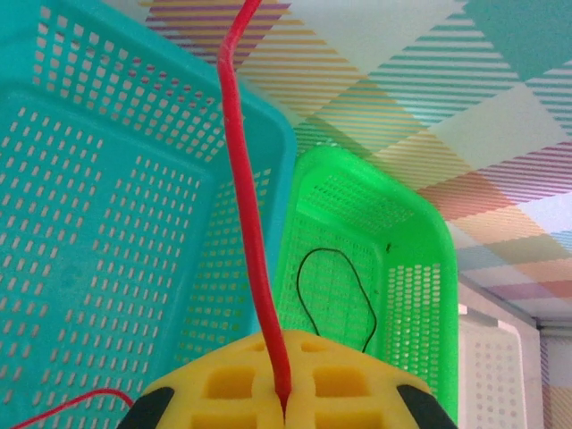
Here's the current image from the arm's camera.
pixel (65,356) depth value (mm)	273
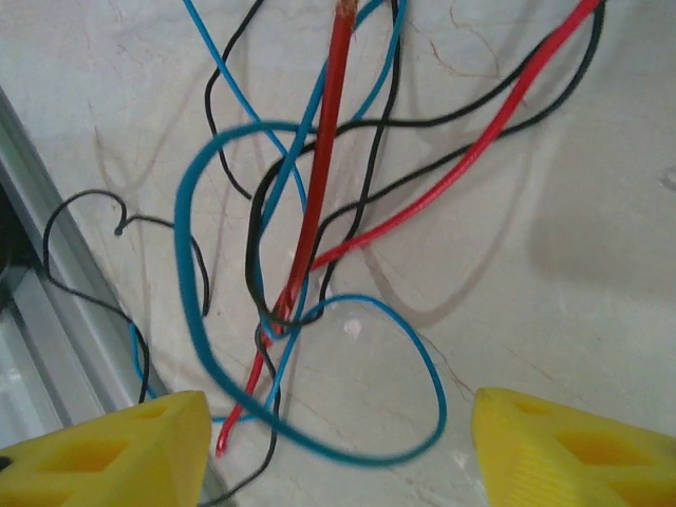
pixel (532,150) depth value (mm)	104
